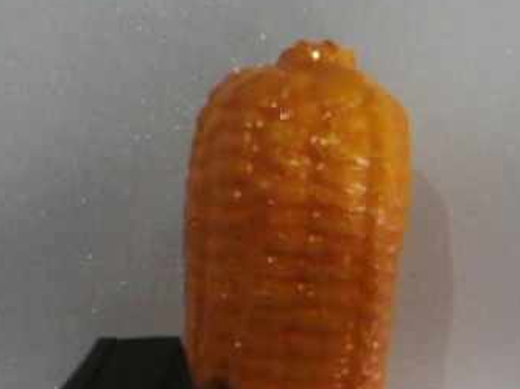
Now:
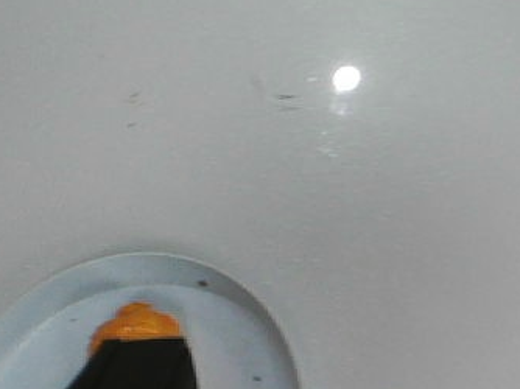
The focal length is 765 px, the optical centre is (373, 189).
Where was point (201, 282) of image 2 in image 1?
out of view
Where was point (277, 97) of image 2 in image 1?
out of view
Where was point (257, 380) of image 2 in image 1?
out of view
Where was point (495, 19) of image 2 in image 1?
out of view
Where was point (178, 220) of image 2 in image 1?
out of view
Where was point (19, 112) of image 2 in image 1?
out of view
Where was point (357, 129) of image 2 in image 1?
out of view
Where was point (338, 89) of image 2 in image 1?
out of view
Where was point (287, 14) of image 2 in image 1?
out of view
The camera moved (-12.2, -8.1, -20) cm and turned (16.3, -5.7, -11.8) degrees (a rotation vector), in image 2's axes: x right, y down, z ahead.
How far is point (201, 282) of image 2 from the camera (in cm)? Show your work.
Match in image 1: out of view, so can't triangulate
Estimated depth ≈ 41.3 cm
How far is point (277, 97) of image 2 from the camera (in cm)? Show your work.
Match in image 1: out of view, so can't triangulate
Estimated depth ≈ 45.4 cm
